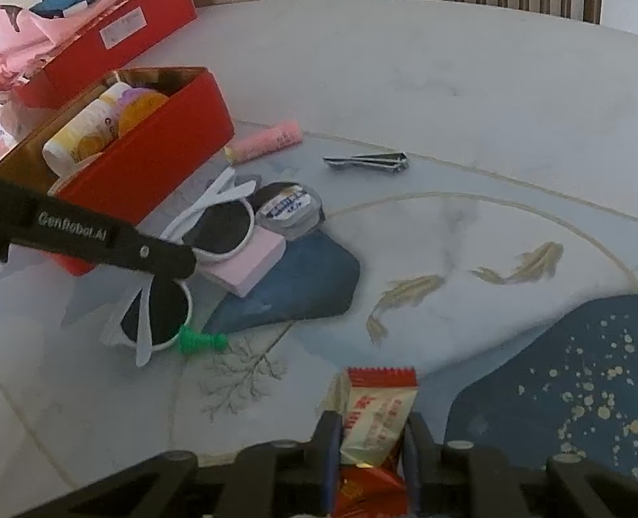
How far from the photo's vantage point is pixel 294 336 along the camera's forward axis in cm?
24.9

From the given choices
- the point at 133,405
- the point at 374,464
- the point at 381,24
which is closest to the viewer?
the point at 374,464

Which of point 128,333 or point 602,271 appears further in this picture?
point 128,333

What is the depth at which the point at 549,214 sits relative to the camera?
261 mm

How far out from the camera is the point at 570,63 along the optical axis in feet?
1.226

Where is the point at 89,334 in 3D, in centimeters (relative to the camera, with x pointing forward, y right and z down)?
(29.2, -15.0, 4.5)

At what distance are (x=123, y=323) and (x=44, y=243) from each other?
121 millimetres

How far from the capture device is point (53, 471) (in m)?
0.228

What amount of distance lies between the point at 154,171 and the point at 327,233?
0.506 feet

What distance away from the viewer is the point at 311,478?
89mm

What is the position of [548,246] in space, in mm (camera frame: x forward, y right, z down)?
(245, 123, -9)

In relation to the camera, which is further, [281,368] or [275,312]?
[275,312]

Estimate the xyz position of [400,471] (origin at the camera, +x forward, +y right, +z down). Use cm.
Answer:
(12.8, 2.2, 6.0)

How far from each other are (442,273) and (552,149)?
0.432 feet

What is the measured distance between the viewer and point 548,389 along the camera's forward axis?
192 millimetres

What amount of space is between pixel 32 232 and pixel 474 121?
0.297m

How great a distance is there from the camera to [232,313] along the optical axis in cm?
27.1

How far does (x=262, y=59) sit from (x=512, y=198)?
1.167 ft

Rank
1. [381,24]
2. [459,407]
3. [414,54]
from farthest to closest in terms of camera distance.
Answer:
[381,24] → [414,54] → [459,407]

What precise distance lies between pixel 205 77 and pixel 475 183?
0.733ft

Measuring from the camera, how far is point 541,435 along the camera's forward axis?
17.9cm

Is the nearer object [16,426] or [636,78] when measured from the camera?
[16,426]

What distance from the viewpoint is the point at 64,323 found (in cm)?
30.7
